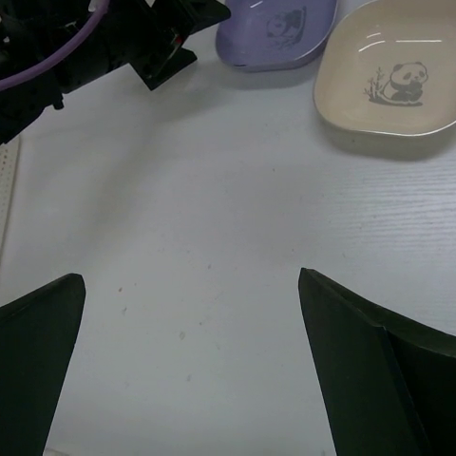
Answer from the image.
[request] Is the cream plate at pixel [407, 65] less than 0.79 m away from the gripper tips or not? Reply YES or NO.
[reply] YES
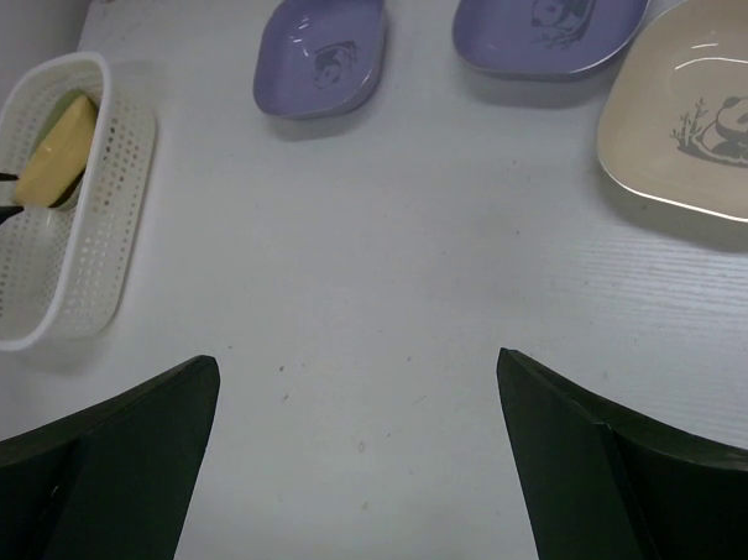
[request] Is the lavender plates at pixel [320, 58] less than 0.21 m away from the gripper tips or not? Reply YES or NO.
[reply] NO
